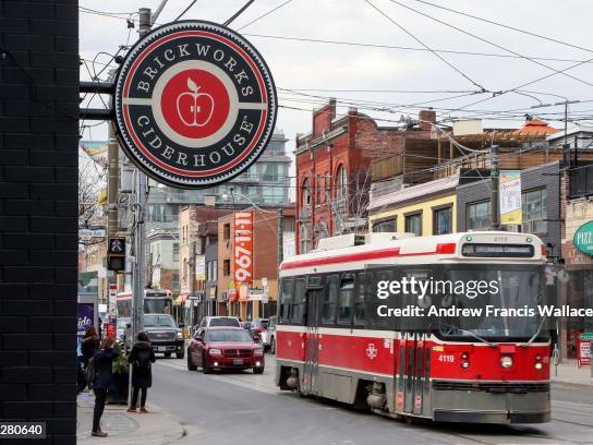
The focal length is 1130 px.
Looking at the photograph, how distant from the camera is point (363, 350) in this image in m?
21.3

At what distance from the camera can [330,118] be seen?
242 ft

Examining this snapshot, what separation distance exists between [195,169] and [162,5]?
15429 millimetres

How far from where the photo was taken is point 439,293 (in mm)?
19031

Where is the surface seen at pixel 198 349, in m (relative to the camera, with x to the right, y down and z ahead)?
(-3.32, 4.33, 38.68)

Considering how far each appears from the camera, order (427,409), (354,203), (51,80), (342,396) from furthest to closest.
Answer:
(354,203) → (342,396) → (427,409) → (51,80)

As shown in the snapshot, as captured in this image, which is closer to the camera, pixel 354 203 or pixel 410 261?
pixel 410 261

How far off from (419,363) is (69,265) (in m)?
13.4

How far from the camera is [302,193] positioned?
78.0 m

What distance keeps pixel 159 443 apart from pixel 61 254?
483 inches

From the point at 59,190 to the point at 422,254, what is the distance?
1363cm

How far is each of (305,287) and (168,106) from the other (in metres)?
18.6

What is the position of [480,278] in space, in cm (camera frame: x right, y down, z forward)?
(308, 94, 1898)

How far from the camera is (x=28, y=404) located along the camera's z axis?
6358mm

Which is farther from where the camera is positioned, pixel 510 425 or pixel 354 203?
pixel 354 203

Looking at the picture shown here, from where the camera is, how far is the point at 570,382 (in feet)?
107

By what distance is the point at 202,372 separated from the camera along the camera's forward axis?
39.6m

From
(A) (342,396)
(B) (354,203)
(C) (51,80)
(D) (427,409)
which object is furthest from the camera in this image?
(B) (354,203)

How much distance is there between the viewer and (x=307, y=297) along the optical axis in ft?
82.5

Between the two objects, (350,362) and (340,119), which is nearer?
(350,362)

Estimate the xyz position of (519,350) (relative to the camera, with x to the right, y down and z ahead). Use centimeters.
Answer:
(367, 211, 1868)

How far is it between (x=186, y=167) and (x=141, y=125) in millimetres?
373

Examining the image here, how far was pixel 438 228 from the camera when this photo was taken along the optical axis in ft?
182
